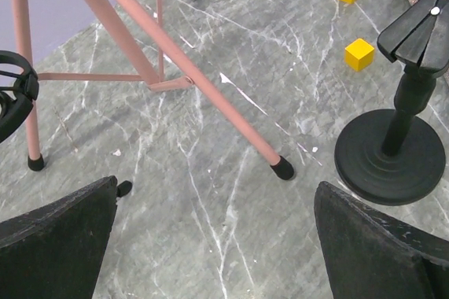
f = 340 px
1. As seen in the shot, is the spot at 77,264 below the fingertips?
Yes.
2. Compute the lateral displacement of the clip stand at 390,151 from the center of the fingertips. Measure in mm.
Right 170 millimeters.
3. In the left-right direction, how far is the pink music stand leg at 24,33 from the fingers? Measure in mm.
Left 191 millimeters.
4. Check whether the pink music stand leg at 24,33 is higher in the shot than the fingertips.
Yes.
